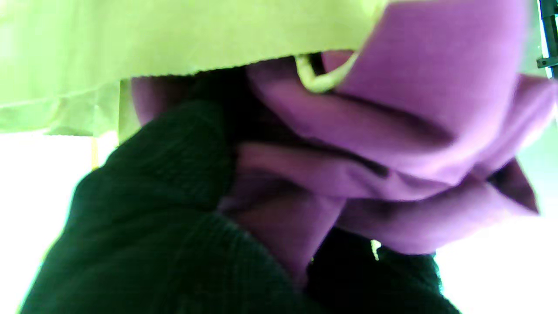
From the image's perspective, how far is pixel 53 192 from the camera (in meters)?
0.46

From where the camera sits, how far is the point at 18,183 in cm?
45.8

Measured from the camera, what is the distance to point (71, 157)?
482mm

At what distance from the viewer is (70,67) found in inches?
4.03

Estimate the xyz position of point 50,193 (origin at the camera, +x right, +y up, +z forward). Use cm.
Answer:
(-45.4, -7.8, 46.2)

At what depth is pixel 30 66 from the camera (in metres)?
0.10

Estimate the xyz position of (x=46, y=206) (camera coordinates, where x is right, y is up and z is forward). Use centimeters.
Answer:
(-45.5, -10.2, 45.5)

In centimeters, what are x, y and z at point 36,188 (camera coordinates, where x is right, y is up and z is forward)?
(-48.2, -6.8, 46.1)

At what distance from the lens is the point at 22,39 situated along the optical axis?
10.4 cm

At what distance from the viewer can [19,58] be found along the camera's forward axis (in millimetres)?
105

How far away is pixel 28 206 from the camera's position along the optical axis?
1.477 ft

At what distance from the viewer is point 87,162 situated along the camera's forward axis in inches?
19.04
